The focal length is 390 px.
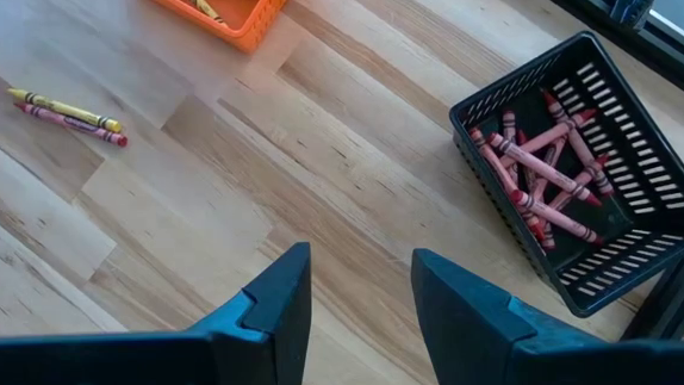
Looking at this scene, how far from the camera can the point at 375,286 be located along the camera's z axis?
289mm

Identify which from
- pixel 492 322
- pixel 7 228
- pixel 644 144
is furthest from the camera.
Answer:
pixel 7 228

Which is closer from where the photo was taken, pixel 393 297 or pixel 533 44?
pixel 393 297

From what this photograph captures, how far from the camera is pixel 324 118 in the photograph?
30.3cm

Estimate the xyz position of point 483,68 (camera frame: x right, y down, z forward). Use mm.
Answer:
(113, -99, 311)

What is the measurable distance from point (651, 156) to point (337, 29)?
0.792 ft

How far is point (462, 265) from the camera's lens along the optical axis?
0.960 feet

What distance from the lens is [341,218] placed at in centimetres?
29.5

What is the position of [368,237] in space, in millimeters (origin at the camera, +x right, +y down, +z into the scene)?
(20, 34, 294)

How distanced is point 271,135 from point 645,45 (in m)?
0.297

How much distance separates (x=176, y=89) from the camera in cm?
30.3

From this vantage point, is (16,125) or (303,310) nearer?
(303,310)

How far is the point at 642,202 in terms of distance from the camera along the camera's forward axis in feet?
0.920

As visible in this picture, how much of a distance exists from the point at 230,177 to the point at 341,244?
100mm

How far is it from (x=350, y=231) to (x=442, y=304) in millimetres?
209

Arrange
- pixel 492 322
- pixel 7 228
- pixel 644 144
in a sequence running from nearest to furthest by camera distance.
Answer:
pixel 492 322
pixel 644 144
pixel 7 228

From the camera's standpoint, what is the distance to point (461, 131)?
249 millimetres

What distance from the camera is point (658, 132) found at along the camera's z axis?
9.87 inches

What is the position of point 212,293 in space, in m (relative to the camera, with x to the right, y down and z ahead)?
(-0.097, 0.076, 0.286)

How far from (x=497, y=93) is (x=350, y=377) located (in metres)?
0.226

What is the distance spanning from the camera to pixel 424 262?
3.76 inches

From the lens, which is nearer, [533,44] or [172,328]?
[172,328]

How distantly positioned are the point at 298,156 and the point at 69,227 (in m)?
0.183
